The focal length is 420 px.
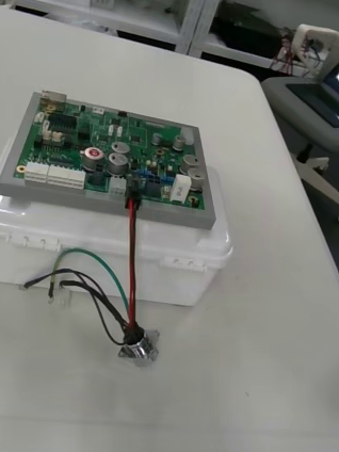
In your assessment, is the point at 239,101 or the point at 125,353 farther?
the point at 239,101

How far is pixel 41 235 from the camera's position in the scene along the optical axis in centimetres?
39.0

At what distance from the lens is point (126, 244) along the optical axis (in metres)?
0.402

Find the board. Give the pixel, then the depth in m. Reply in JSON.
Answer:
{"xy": [110, 163], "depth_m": 0.387}

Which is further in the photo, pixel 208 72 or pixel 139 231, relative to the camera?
pixel 208 72

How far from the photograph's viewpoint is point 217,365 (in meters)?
0.453

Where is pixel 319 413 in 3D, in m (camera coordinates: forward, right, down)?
(0.444, 0.161, 0.201)

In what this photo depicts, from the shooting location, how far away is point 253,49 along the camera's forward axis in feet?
9.561

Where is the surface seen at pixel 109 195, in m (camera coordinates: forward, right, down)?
(0.374, -0.053, -0.027)

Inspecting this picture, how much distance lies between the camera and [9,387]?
379 millimetres

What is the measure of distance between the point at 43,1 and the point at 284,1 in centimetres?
170.8

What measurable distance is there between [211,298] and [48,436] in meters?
0.239

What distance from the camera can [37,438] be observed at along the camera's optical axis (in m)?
0.356

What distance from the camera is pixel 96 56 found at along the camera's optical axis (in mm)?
919

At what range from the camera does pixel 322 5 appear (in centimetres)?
304.4

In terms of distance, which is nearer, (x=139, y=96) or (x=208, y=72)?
(x=139, y=96)

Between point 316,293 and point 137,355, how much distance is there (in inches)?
11.20

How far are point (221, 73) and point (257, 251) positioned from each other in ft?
2.012
